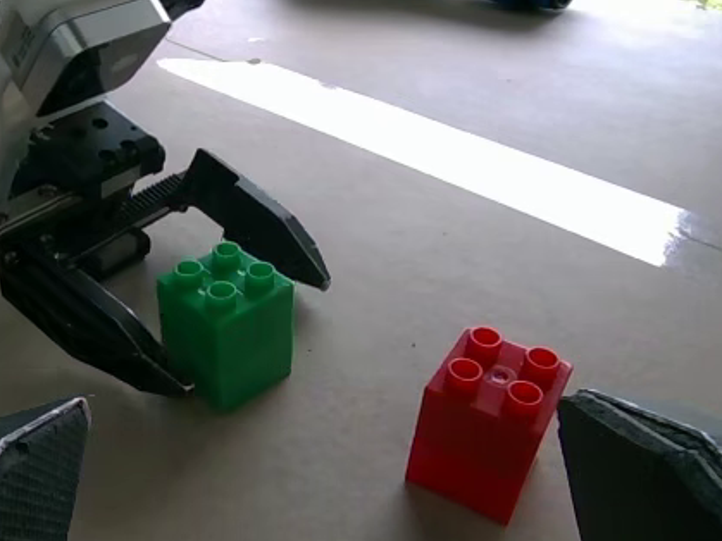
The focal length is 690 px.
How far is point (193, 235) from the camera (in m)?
0.30
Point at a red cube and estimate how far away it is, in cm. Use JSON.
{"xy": [490, 400], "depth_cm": 17.5}
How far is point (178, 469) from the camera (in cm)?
20.4
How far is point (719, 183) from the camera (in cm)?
33.7
